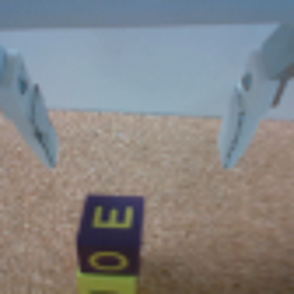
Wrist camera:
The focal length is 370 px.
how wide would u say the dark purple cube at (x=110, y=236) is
3.4 cm.
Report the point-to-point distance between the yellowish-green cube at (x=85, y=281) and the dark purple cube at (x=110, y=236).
4.4 cm.
